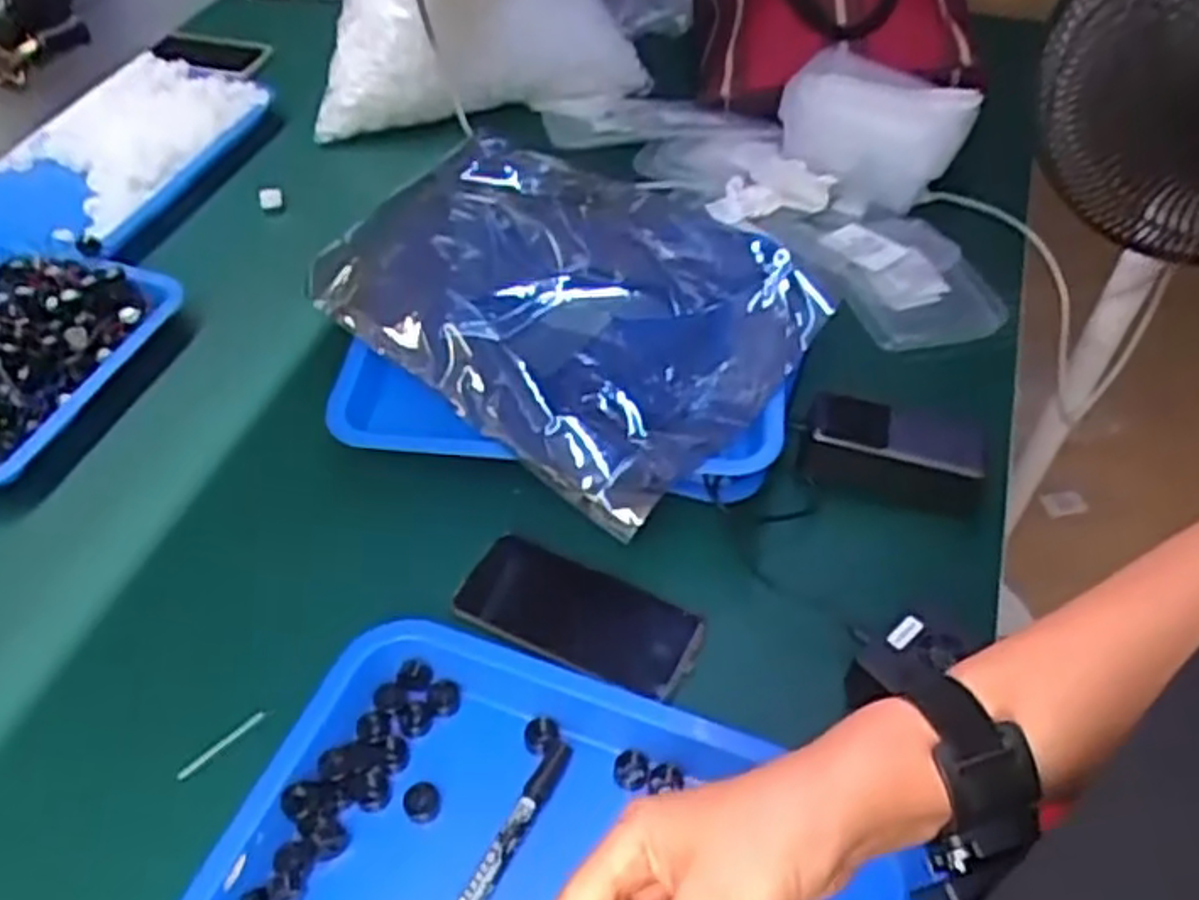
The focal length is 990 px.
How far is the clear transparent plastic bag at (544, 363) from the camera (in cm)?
74.4
